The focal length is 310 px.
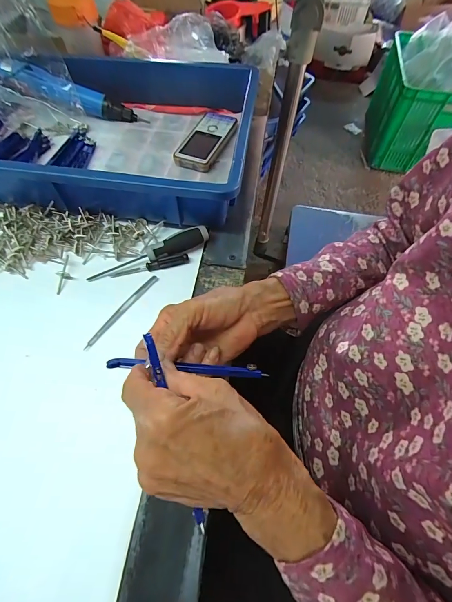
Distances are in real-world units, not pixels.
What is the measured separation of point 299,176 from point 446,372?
5.136 ft

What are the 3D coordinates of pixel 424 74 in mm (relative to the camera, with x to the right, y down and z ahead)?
(981, -1124, 1545)

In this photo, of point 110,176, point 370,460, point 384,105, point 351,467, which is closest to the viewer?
point 370,460

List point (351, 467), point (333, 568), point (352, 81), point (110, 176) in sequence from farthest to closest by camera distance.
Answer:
point (352, 81)
point (110, 176)
point (351, 467)
point (333, 568)

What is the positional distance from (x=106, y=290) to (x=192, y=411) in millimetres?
252

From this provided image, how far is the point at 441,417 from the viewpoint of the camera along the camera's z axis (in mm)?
186

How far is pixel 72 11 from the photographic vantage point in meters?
0.48

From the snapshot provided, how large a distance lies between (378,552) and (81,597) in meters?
0.22

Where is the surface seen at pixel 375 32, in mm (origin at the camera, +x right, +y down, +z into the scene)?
(949, -1715, 1977)

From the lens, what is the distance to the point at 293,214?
1.20 meters

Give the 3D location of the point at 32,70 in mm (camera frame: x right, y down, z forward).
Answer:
(-303, -360, 471)

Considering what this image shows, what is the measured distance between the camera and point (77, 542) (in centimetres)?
25.8

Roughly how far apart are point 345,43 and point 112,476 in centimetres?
267.9

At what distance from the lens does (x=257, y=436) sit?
0.531 feet

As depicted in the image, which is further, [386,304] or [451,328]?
[386,304]

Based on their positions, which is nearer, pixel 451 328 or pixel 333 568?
pixel 333 568

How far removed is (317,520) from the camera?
0.16 meters

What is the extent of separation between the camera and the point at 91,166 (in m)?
0.46

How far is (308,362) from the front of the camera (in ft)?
1.02

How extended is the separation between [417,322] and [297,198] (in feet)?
4.40

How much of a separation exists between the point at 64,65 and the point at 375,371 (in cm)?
59.1

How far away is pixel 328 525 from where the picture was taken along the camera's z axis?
0.526 ft
